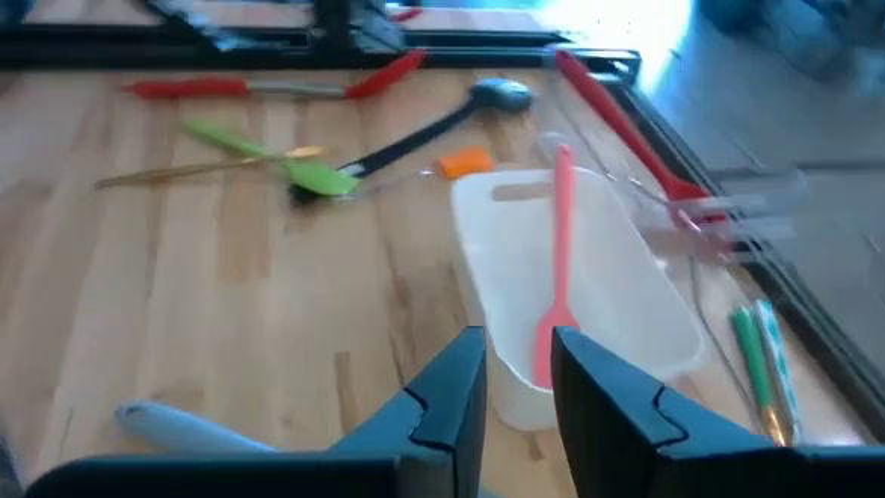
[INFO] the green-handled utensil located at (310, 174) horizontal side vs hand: Left
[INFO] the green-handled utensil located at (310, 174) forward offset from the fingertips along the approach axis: 0.370 m
